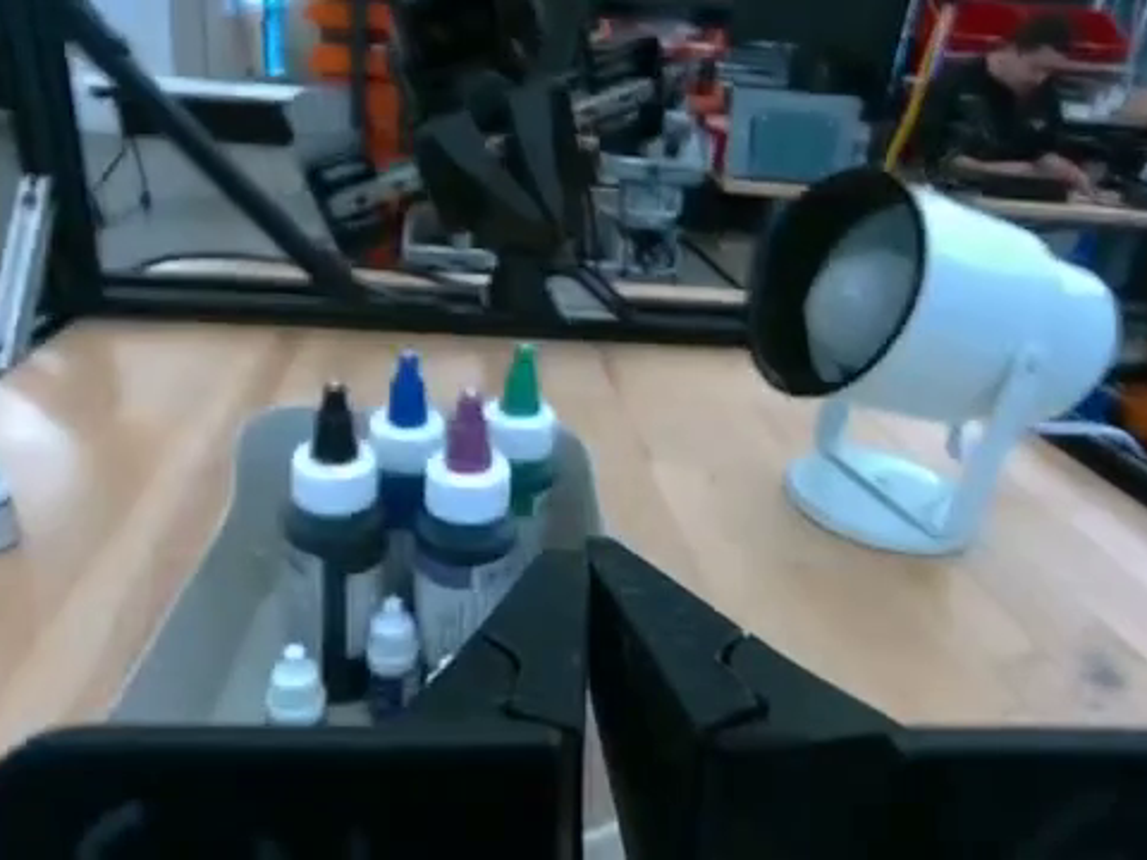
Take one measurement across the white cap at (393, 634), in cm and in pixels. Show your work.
Physical size ~ 2.6 cm
Edges: (393, 596), (393, 677)
Size in the image = 677 - 596 = 81 px
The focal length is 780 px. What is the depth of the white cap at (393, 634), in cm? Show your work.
Depth = focal length * physical size / size in the image = 780 * 2.6 / 81 = 25.0 cm
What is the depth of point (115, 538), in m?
0.364
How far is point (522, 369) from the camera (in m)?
0.278
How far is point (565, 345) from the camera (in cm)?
64.4
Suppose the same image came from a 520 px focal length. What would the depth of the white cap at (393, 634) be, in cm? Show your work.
Depth = focal length * physical size / size in the image = 520 * 2.6 / 81 = 16.7 cm
